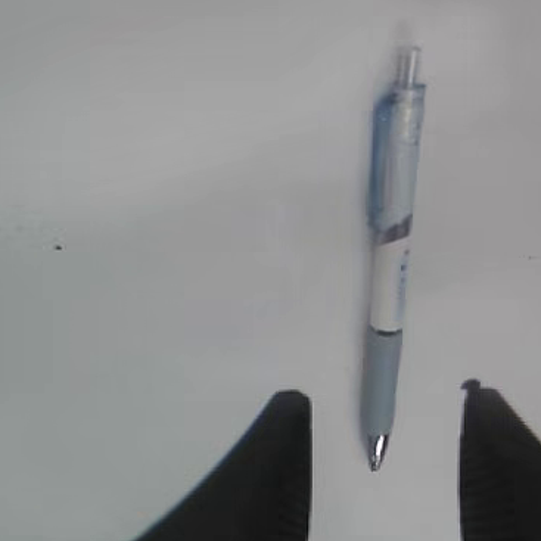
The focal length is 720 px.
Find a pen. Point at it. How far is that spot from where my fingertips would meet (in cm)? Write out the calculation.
Where the fingertips would meet: at (387, 442), depth ≈ 12.0 cm
Pen: at (397, 114), depth ≈ 23.0 cm
Forward = object depth - fingertip depth = 23.0 - 12.0 = 11.0 cm
Right of the fingertips ≈ 0.5 cm
Down from the fingertips ≈ -7.5 cm
Total distance = √(forward² + right² + down²) = √(11.0² + 0.5² + (-7.5)²) = 13.3 cm
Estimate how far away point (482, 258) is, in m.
0.256
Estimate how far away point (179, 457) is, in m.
0.260
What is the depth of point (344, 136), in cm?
23.8
